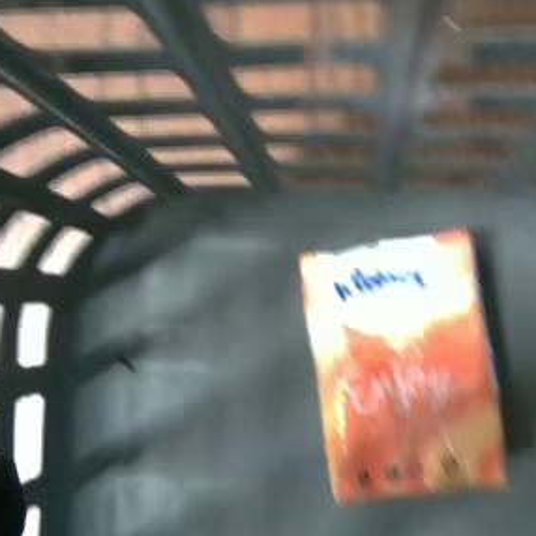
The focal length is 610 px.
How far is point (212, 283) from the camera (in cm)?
20.9
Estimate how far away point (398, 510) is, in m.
0.203
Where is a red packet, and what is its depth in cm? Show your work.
Position in the image: (392, 302)
Edge pixels: (384, 240), (423, 494)
Span in the image = √((423 - 384)² + (494 - 240)²) = 257 px
Actual span ≈ 7.4 cm
Distance from the camera = focal length · actual span / span in the image = 610 · 7.4 / 257 = 17.6 cm
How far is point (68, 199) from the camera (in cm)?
16.7
